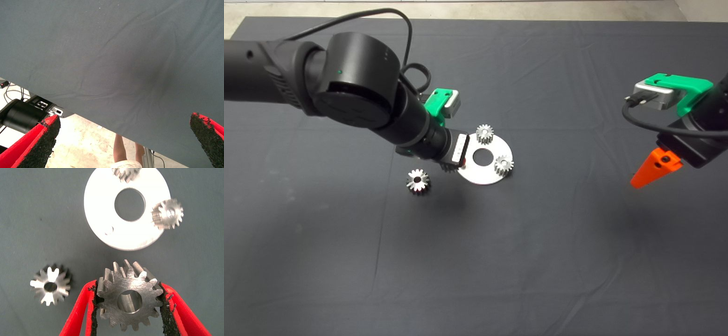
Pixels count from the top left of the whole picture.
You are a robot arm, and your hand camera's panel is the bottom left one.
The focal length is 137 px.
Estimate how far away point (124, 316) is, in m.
0.086
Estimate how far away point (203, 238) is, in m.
0.257
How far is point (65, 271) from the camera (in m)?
0.210
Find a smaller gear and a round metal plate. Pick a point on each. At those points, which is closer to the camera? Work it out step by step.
Smaller gear: at (128, 299), depth ≈ 9.6 cm
Round metal plate: at (105, 210), depth ≈ 20.2 cm
Depths: 9.6 < 20.2
Closer: smaller gear
